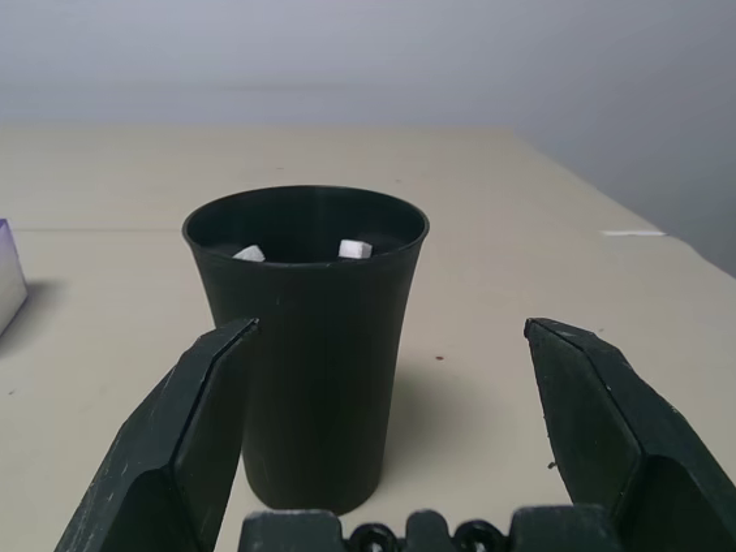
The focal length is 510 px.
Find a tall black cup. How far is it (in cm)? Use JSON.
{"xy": [330, 313], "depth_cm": 16.6}
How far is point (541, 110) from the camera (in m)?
1.147
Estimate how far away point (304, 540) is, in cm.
6.1
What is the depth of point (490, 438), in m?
0.261
